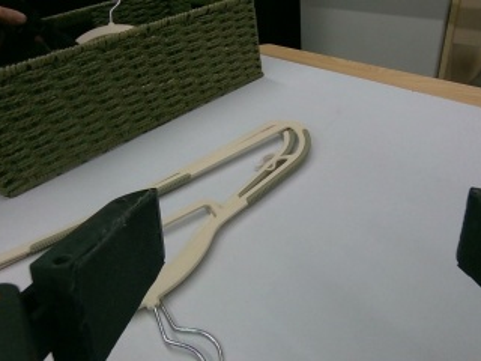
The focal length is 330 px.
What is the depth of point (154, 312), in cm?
22.3
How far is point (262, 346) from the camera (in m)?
0.197
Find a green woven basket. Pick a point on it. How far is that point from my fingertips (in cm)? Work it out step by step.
Where the fingertips would meet: pixel (306, 199), depth ≈ 11.2 cm
Green woven basket: pixel (56, 107), depth ≈ 34.3 cm
Forward = object depth - fingertip depth = 34.3 - 11.2 = 23.1 cm
Right of the fingertips ≈ -24.6 cm
Down from the fingertips ≈ -8.3 cm
Total distance = sqrt(forward^2 + right^2 + down^2) = sqrt(23.1^2 + (-24.6)^2 + (-8.3)^2) = 34.8 cm
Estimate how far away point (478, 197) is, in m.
0.085
